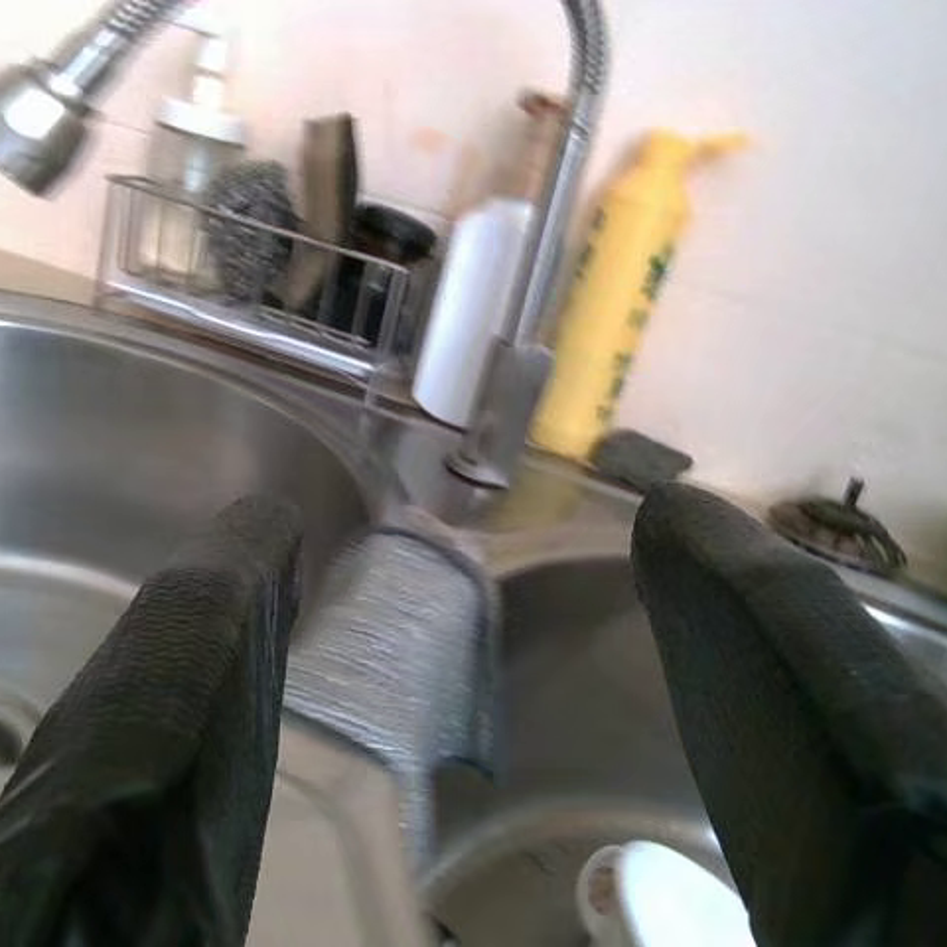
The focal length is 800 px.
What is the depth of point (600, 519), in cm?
41.9
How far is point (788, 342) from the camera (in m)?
0.46
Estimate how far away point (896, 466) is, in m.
0.46
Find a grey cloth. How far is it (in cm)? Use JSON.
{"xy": [389, 642], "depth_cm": 26.1}
